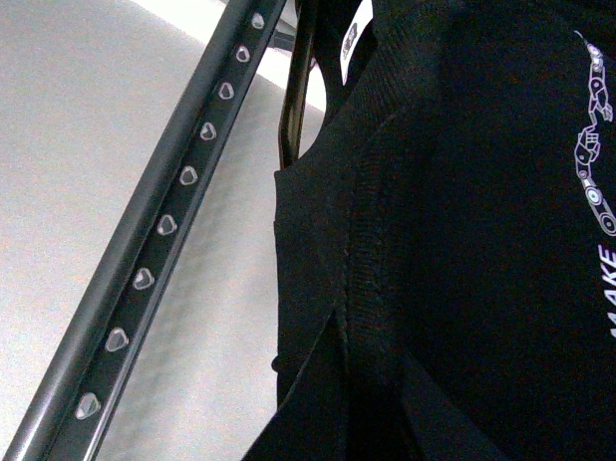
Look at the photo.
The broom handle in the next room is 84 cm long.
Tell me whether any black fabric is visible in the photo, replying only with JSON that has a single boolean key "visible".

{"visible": true}

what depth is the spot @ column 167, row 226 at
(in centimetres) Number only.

36.9

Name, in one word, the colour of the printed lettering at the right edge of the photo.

White

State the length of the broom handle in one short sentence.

The broom handle is 84 cm long.

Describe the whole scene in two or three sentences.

Dark fabric, which looks like clothing, hangs in folds across the middle and right of the view, with some pale printing near the right edge. A long dark metal bar with a row of evenly spaced light marks runs diagonally along the left side. The background is a plain, pale grey surface.

